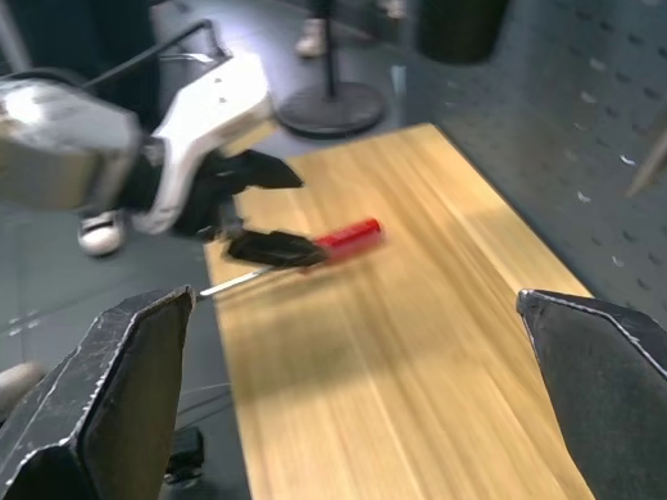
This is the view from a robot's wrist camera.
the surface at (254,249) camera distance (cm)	34
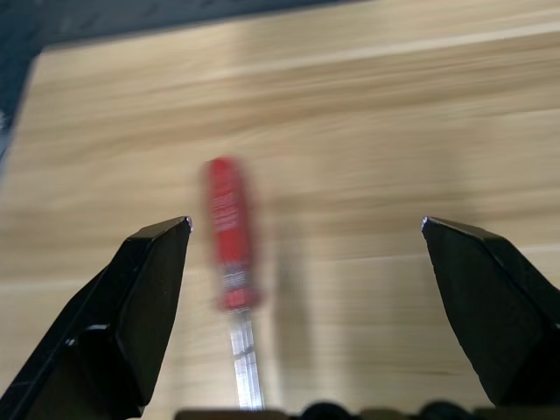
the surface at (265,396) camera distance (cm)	15
